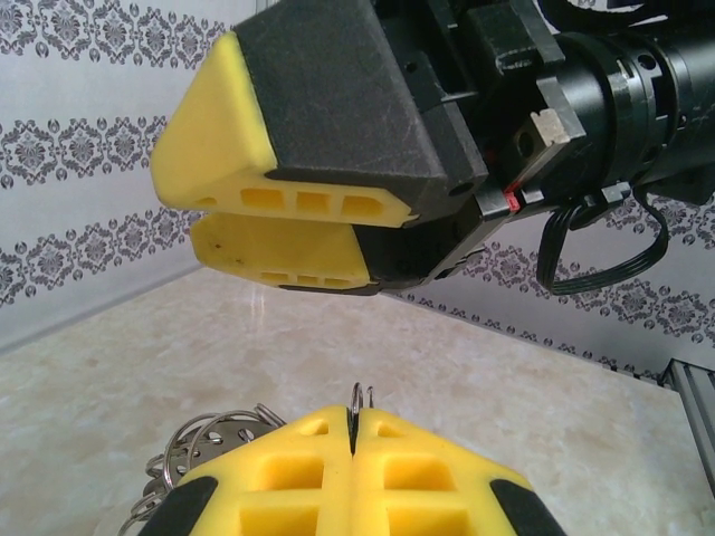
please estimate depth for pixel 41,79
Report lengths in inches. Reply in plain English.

The range from the camera to pixel 41,79 is 18.8 inches.

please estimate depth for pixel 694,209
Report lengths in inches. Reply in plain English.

The range from the camera to pixel 694,209 is 22.3 inches.

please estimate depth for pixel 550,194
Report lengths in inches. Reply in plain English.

The range from the camera to pixel 550,194 is 5.3 inches.

